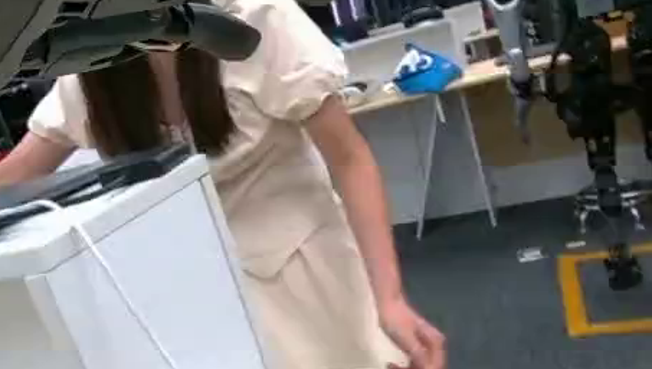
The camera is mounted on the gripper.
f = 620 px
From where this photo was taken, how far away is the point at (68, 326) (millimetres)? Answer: 345 mm.
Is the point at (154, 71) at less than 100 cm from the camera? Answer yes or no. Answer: Yes.
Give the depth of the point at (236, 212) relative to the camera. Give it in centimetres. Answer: 83.3 cm.
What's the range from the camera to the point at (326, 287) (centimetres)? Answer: 82.4 cm.
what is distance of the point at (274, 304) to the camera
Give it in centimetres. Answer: 81.8 cm.
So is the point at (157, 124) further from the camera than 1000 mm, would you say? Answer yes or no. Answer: No.
